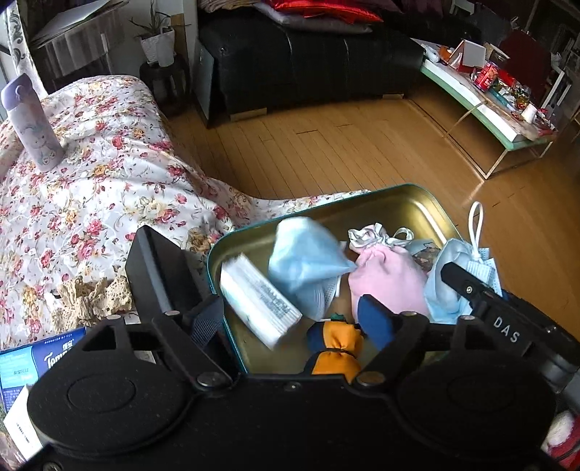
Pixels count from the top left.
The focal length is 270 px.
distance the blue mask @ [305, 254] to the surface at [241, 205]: 9 inches
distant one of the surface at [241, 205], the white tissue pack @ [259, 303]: The surface at [241, 205]
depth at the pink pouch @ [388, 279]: 9 inches
